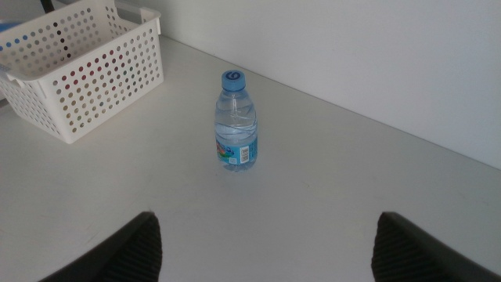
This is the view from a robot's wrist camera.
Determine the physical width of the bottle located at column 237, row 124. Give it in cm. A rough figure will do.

6 centimeters

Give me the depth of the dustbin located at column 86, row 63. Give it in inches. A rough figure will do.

22 inches

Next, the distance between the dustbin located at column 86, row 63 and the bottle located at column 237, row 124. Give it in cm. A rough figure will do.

27 centimeters

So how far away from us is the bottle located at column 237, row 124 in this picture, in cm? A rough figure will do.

48 centimeters

